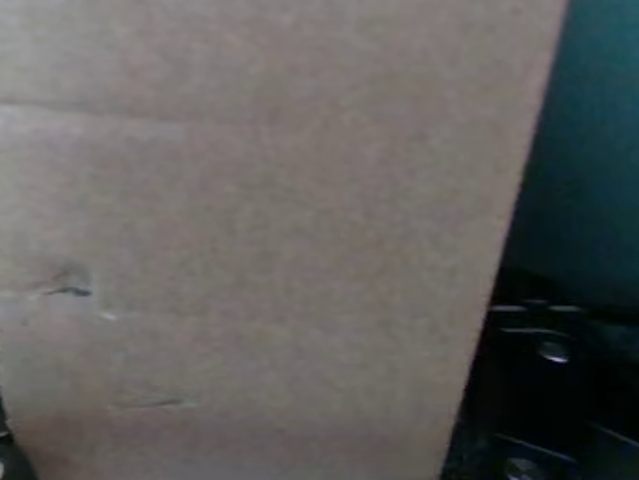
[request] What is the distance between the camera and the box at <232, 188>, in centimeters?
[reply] 9.6 cm.
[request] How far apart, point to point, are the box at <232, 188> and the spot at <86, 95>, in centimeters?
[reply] 2.0 cm.
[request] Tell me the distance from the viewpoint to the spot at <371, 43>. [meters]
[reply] 0.088 m.
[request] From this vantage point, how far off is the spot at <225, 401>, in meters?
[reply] 0.114 m.
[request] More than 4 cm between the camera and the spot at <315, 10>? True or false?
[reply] True.
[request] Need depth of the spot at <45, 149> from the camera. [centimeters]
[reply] 9.1 cm.
